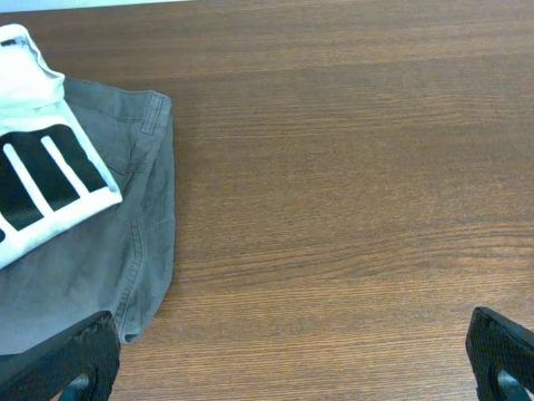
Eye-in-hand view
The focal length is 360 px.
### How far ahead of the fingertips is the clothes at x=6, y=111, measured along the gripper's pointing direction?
About 238 millimetres, forward only.

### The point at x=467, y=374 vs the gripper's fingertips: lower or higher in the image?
The point at x=467, y=374 is lower in the image.

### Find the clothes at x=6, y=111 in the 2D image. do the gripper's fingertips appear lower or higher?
In the 2D image, the gripper's fingertips appear lower than the clothes at x=6, y=111.

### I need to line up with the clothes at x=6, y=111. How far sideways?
249 millimetres left to line up with the clothes at x=6, y=111.

